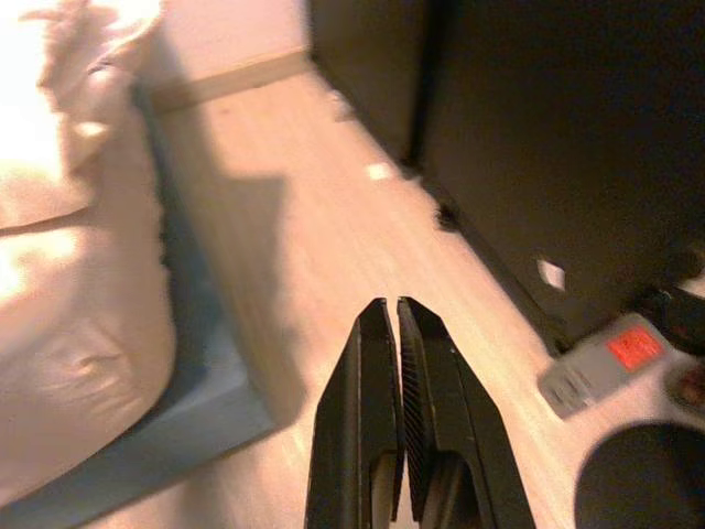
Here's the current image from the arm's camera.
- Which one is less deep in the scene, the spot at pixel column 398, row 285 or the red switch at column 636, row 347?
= red switch at column 636, row 347
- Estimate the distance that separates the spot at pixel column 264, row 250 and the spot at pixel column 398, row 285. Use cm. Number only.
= 27.8
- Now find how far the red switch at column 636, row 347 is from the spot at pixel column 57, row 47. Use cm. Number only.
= 77.1
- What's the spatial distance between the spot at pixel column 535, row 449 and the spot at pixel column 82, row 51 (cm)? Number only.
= 75.4
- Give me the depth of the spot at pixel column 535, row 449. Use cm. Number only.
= 68.0
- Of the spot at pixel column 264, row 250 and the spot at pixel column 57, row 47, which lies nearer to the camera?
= spot at pixel column 57, row 47
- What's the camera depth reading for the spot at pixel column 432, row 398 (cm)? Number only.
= 7.4
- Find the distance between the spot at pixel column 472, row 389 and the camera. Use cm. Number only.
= 7.7
